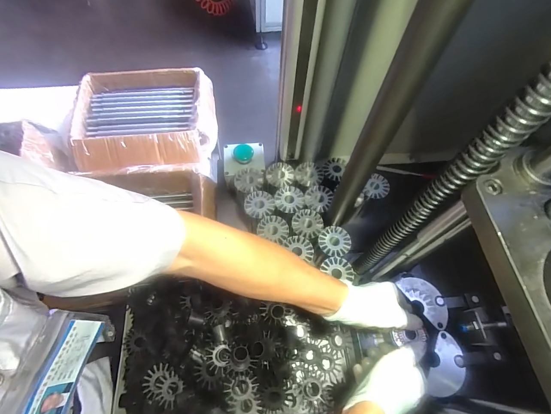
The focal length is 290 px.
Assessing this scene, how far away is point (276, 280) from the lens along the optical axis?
327mm

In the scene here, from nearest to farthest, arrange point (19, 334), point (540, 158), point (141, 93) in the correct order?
point (540, 158)
point (19, 334)
point (141, 93)

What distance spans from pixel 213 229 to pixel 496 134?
25.0 cm

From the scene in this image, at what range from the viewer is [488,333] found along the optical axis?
435mm

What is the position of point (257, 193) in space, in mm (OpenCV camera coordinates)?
(-31, -25, 519)

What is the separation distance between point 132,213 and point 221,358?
0.27m

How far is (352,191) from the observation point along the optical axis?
41.1 centimetres

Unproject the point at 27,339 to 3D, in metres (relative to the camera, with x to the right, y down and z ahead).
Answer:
(-0.215, 0.115, 0.255)

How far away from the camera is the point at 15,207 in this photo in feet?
0.66

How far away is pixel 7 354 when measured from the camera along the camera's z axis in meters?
0.23

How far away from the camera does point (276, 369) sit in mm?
406

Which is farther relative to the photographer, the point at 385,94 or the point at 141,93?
the point at 141,93

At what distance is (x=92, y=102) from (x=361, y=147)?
701mm

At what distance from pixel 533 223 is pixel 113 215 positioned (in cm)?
32.2

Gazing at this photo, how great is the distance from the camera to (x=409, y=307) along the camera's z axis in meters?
0.43

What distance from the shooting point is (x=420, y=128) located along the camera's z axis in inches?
23.96

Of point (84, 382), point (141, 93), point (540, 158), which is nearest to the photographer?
point (540, 158)

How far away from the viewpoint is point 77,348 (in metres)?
0.27

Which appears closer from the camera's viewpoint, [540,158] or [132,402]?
[540,158]

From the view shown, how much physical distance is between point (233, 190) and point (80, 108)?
0.43 meters

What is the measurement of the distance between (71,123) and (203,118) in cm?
29.9

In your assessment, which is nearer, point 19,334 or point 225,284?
point 19,334

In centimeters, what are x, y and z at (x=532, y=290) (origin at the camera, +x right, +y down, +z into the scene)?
(16.0, 5.2, 18.2)
